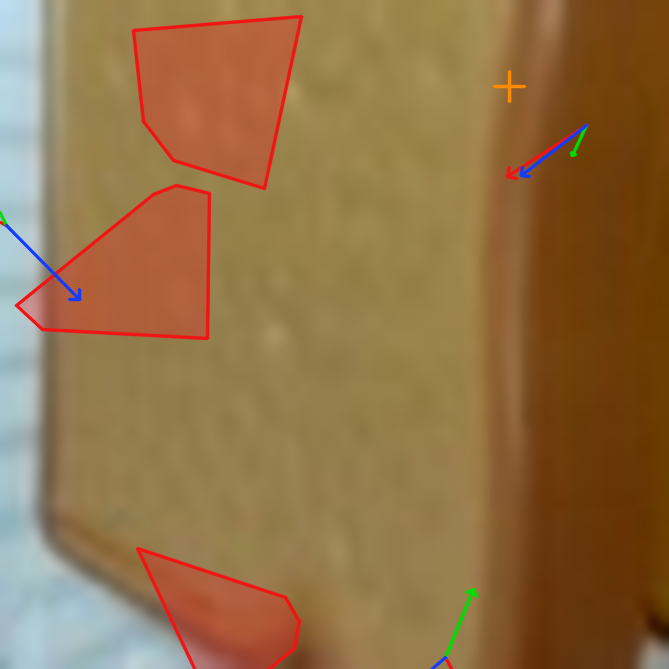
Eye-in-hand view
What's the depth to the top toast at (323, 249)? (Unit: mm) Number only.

124

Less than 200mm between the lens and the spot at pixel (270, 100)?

yep

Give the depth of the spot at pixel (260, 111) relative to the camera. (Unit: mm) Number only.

131

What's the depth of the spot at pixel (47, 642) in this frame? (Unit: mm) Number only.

186

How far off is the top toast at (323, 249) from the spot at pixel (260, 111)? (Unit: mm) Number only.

14

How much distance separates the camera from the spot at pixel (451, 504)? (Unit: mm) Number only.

111

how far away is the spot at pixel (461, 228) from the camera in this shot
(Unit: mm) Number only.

109

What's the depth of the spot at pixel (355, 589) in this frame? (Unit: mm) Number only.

122

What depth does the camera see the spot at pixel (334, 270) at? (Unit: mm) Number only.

123

